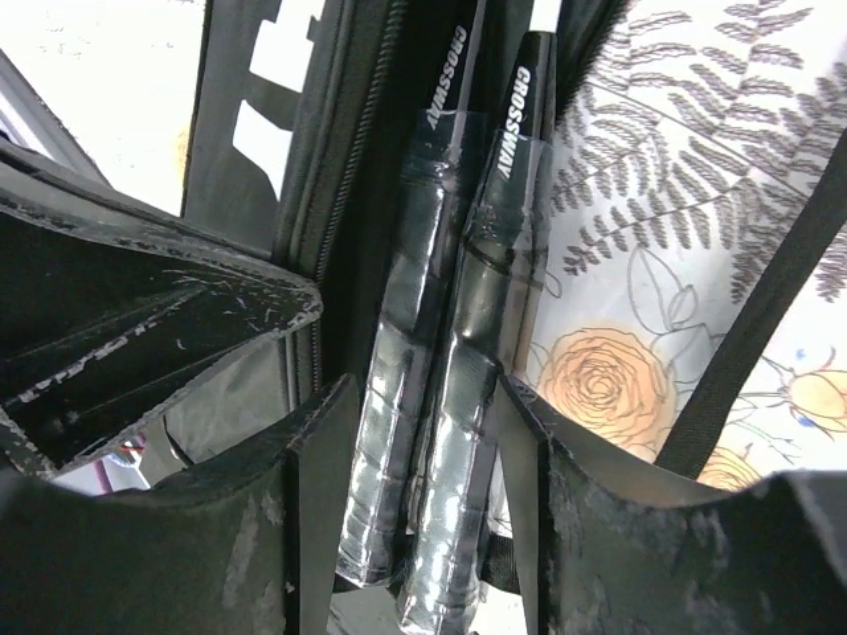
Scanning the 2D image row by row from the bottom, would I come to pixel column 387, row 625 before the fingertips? yes
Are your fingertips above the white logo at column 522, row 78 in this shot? no
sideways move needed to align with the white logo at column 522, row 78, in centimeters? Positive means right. +2.6
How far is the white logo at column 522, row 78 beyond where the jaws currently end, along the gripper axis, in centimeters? 5.1
